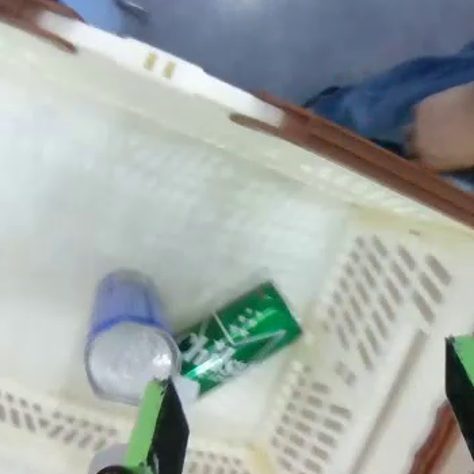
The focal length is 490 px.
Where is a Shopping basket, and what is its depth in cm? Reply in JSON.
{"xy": [398, 167], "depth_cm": 19.5}
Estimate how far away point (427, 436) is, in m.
0.229
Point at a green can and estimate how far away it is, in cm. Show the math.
Pixel: (241, 335)
Edges: (217, 311), (249, 365)
Span in the image = sqrt((249 - 217)^2 + (365 - 311)^2) = 63 px
True span: about 4.8 cm
Depth = focal length * true span / span in the image = 490 * 4.8 / 63 = 37.3 cm
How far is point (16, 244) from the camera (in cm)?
33.4
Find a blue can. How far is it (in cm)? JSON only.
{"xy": [127, 327], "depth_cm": 24.2}
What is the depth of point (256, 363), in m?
0.361
